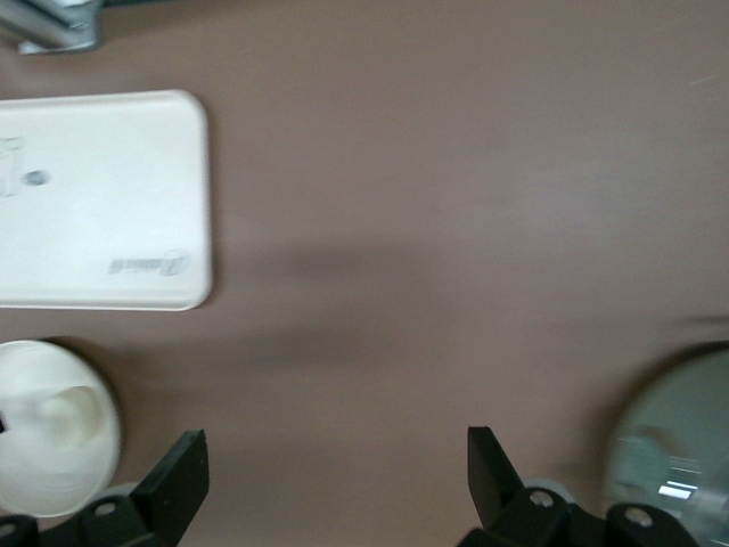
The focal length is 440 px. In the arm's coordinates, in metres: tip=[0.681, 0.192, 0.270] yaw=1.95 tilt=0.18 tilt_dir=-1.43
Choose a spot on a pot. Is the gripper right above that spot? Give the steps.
Pot: pixel (671, 450)
Where the gripper would land: (401, 315)
Gap right in the picture ≈ 0.213 m
Gap up in the picture ≈ -0.090 m
Picture right, in the arm's axes = (cos(yaw), sin(yaw)) = (cos(1.95), sin(1.95)) = (-0.370, 0.929)
Picture up, in the arm's axes = (-sin(yaw), cos(yaw)) = (-0.929, -0.370)
Move = gap right * picture right + gap up * picture up = 0.213 * (-0.370, 0.929) + (-0.090) * (-0.929, -0.370) = (0.005, 0.231) m
Target = tip + move = (0.681, 0.192) + (0.005, 0.231) = (0.686, 0.423) m
Length of the move = sqrt(0.005^2 + 0.231^2) = 0.231 m
Lined up (within 0.02 m)? 0.231 >= 0.02, so no
